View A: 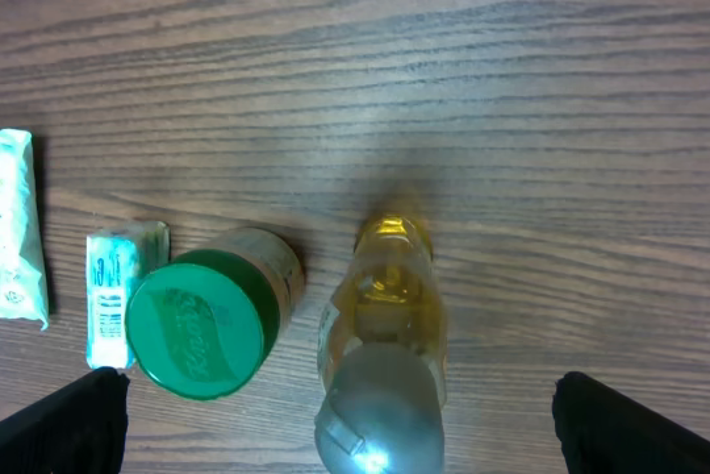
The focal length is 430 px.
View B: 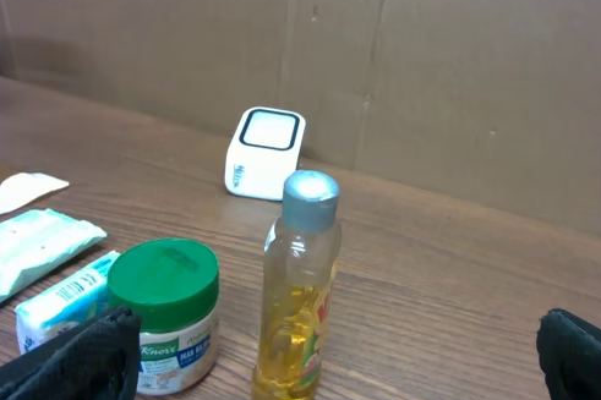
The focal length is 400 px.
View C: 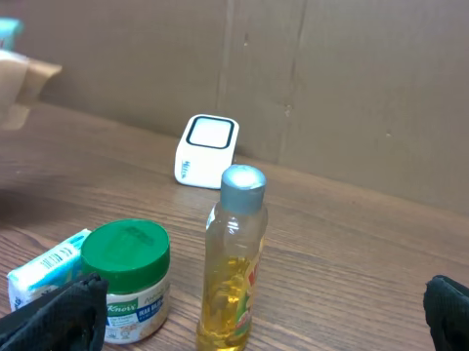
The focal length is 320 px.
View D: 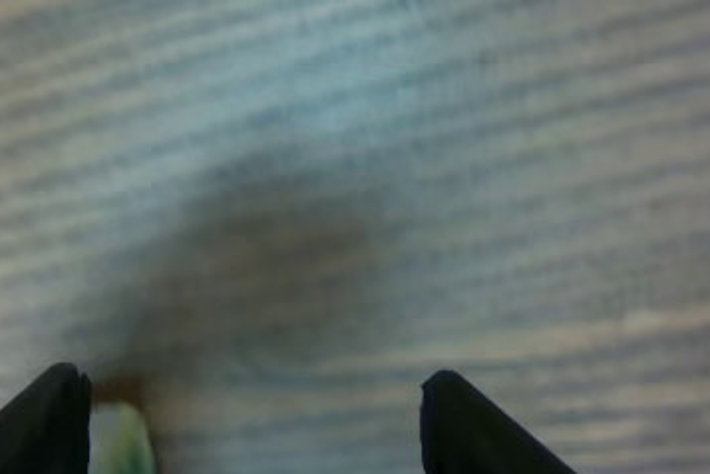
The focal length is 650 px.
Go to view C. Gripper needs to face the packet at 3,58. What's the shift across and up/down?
Left: 23.7 cm; up: 4.9 cm
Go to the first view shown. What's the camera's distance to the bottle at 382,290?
~13.4 cm
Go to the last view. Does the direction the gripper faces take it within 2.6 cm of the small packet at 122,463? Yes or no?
No
